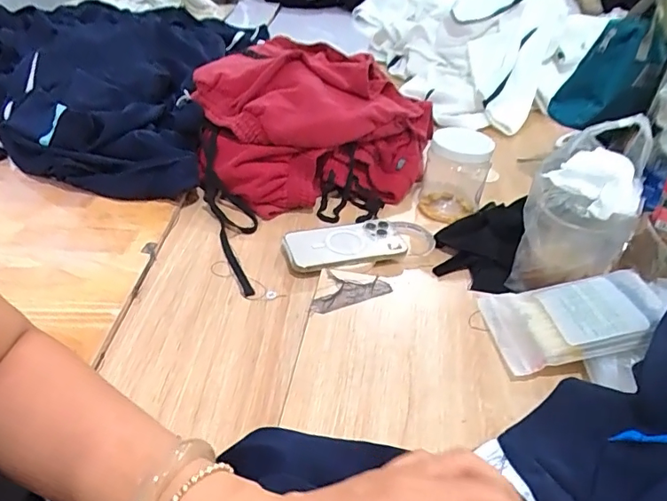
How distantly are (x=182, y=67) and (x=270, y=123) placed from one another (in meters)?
0.26

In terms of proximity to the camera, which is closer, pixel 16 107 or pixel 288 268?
pixel 288 268

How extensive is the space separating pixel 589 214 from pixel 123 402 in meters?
0.49

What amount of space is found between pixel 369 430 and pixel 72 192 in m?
0.58

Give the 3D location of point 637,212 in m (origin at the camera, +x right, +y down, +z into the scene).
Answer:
(0.325, -0.040, 0.530)

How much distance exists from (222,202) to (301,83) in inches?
8.72

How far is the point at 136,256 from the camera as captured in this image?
2.099 ft

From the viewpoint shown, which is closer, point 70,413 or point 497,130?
point 70,413

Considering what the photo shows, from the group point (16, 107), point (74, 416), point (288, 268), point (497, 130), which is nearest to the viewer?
point (74, 416)

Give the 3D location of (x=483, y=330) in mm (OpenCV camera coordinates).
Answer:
(162, 86, 534)

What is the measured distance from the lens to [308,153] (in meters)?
0.75

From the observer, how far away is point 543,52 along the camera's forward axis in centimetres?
116.7

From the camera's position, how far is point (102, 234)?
68.5 centimetres

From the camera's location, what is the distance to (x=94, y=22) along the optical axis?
1072 mm

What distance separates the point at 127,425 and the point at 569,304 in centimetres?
43.2

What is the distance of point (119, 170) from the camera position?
73.2cm

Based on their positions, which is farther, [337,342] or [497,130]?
[497,130]

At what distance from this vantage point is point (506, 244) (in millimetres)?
674

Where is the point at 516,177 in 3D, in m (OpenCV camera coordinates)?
(0.358, -0.143, 0.970)

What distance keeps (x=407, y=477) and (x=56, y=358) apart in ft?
0.78

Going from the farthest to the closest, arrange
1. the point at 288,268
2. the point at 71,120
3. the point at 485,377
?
the point at 71,120, the point at 288,268, the point at 485,377

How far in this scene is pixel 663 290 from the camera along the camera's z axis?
0.56 m

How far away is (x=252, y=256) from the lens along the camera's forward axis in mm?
680
